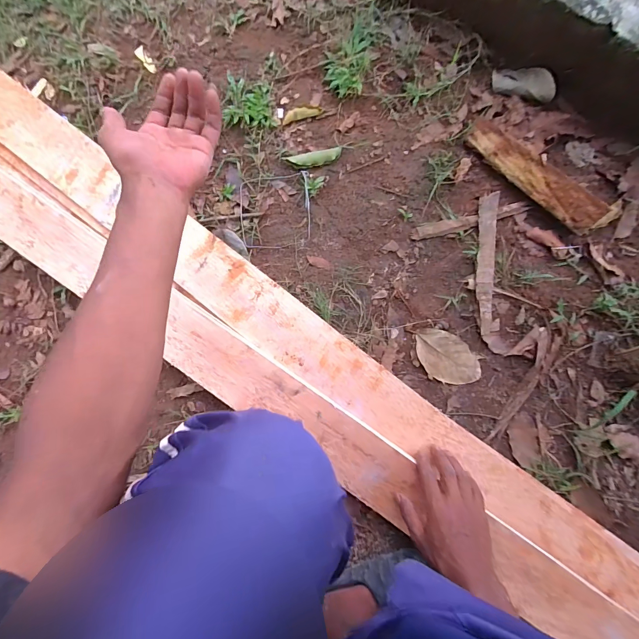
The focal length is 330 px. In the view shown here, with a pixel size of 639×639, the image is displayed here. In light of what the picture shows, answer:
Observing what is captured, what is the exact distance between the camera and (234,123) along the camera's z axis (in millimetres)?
578

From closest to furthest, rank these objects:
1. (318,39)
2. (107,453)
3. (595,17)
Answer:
(107,453), (595,17), (318,39)

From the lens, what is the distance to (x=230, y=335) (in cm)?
51.9

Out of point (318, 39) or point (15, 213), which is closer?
point (15, 213)

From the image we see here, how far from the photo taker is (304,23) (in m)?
0.59

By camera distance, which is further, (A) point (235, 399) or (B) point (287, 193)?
(B) point (287, 193)

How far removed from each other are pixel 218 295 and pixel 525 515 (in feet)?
1.92

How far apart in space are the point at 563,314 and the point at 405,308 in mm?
256

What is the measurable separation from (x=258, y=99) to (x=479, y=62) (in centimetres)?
40.0

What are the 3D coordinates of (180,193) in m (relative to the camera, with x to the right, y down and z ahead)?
(-0.135, -0.122, 0.311)

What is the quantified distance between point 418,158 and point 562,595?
71.9cm

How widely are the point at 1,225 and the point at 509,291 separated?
0.87m

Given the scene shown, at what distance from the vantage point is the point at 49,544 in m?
0.18

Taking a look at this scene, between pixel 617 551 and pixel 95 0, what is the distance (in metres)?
1.31

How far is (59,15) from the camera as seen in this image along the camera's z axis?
0.59 metres

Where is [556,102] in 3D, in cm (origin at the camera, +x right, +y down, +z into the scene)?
(40.7, -37.5, 57.4)

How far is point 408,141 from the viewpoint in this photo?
59.4 centimetres

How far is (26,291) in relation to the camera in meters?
0.57

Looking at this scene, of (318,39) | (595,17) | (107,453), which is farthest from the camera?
(318,39)

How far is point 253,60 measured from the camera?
1.920 feet

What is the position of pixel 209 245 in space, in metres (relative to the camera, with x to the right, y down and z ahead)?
(-0.183, -0.124, 0.540)

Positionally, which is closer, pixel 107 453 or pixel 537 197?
pixel 107 453

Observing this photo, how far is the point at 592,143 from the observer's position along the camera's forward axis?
59.6 centimetres
